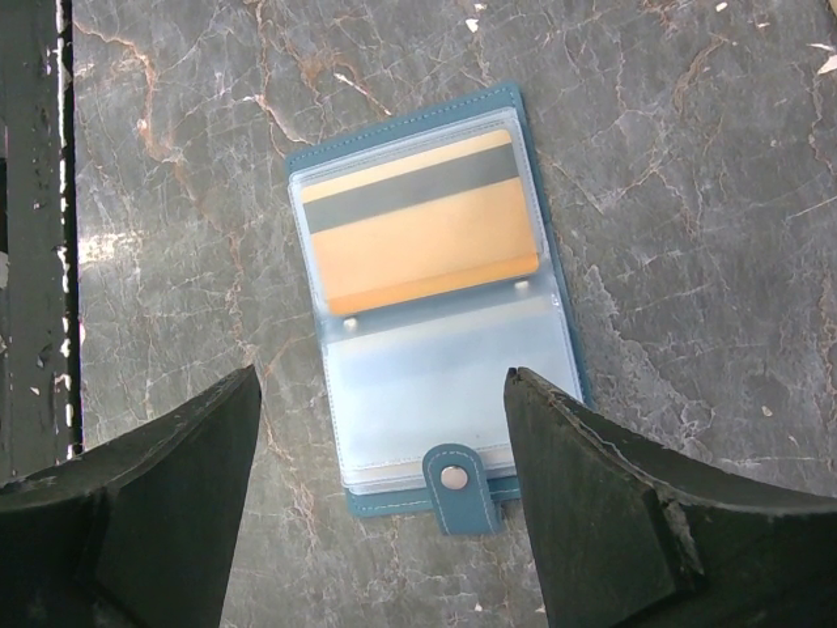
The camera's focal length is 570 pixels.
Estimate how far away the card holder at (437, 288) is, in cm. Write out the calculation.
Physical size ≈ 16.5 cm
Edge pixels: (400, 118), (483, 532)
Apparent size = √((483 − 400)² + (532 − 118)²) = 422 px
Depth = focal length × physical size ÷ apparent size = 570 × 16.5 ÷ 422 = 22.3 cm
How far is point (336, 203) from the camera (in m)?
0.226
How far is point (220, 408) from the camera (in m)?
0.113
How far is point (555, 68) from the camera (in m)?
0.222
